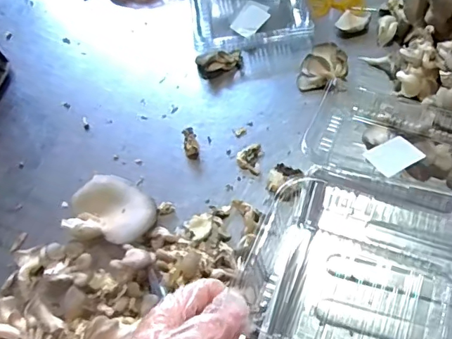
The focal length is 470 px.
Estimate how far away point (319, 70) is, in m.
0.697
